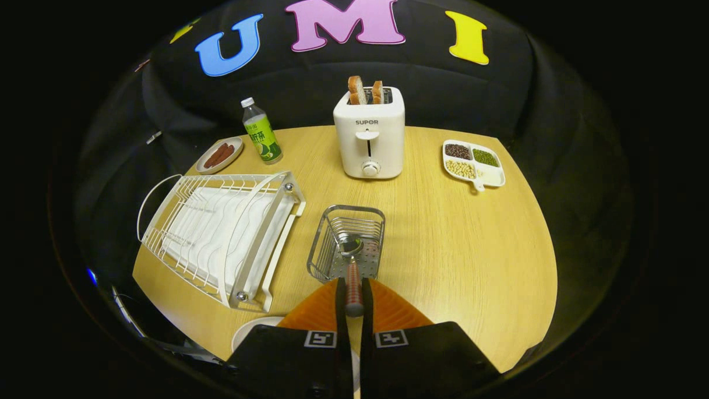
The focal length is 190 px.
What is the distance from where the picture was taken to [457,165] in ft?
1.20

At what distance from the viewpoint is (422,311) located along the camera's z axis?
195 mm

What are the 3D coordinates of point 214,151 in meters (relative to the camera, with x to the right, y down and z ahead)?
(-0.535, -0.218, 0.566)

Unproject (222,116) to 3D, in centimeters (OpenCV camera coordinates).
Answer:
(-56.8, -41.9, 60.2)

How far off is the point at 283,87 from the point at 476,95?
0.68m

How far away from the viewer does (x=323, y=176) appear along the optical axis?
40.0 centimetres

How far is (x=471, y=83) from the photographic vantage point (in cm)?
43.9

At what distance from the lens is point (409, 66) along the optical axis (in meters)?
0.43

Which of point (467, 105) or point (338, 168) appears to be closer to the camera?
point (338, 168)

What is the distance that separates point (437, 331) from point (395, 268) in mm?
193

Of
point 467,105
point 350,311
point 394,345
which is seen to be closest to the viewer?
point 394,345

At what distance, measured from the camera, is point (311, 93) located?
0.54 m

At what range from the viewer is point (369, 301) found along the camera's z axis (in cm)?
10.2

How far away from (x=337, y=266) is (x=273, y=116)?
0.66 metres

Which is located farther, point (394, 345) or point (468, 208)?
point (468, 208)

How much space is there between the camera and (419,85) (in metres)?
0.49

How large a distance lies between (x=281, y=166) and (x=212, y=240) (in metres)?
0.26

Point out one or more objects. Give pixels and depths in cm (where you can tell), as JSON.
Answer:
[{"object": "table", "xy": [461, 244], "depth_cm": 25.7}, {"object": "divided dish", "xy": [473, 163], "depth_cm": 35.7}, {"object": "small plate", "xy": [219, 155], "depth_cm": 51.8}, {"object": "wire basket", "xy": [371, 267]}, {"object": "bottle", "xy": [261, 132], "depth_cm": 38.2}, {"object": "toaster", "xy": [369, 136], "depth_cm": 28.0}]
